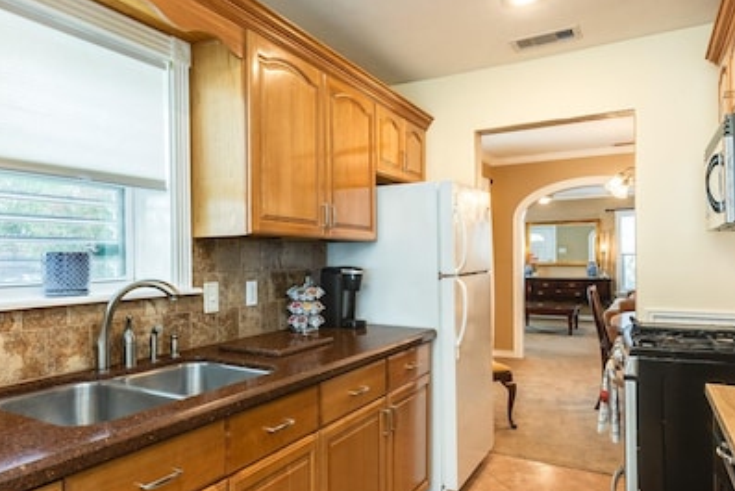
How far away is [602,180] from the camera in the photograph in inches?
265

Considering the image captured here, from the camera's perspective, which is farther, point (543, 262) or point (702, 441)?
point (543, 262)

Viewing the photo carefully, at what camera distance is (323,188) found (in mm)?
2547

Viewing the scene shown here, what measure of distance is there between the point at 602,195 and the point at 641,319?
786cm

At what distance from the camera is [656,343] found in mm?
2291

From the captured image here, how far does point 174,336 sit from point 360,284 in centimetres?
110

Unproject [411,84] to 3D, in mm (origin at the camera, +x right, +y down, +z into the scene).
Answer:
(290, -1110, 3818)

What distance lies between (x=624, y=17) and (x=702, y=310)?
5.17ft

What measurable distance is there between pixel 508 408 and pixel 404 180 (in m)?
2.06

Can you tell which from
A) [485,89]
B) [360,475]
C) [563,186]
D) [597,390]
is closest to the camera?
[360,475]

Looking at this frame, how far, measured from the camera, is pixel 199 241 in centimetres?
226

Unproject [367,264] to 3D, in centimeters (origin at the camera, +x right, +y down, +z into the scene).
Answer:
(-1, 11, 304)

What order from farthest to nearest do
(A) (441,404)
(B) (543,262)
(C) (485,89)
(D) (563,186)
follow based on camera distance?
(B) (543,262) > (D) (563,186) > (C) (485,89) > (A) (441,404)

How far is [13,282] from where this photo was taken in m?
1.63

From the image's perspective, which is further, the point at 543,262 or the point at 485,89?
the point at 543,262

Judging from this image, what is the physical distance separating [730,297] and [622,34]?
1.51 meters

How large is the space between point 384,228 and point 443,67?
1223 millimetres

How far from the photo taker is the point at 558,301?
999cm

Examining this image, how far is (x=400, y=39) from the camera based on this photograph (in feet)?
10.1

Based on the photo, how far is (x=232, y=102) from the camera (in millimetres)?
2145

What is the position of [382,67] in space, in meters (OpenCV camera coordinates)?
(0.08, -1.13, 3.51)

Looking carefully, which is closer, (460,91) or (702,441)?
(702,441)

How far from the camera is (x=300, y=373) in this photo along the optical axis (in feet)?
5.69
